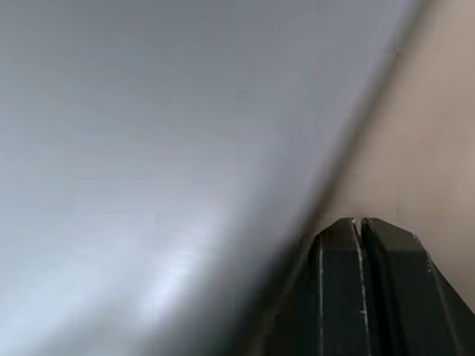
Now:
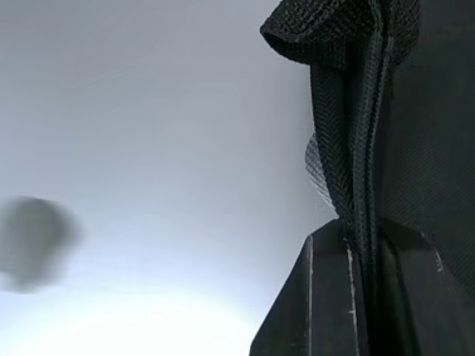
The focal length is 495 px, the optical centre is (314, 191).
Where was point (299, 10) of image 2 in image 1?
moved
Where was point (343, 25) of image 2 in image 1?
moved
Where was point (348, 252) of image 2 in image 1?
on the gripper
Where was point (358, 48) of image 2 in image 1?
moved
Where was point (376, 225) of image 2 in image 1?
on the gripper
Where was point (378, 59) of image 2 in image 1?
moved
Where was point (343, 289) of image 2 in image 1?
on the gripper
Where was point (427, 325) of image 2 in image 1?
on the gripper
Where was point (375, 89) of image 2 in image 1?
moved
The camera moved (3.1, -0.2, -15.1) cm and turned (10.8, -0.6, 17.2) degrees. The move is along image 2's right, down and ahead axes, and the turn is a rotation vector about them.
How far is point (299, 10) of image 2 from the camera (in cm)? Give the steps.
Same point in image 1: it moved, so can't triangulate
Depth ≈ 9.1 cm
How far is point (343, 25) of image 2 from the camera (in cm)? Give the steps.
Same point in image 1: it moved, so can't triangulate
Depth ≈ 9.1 cm
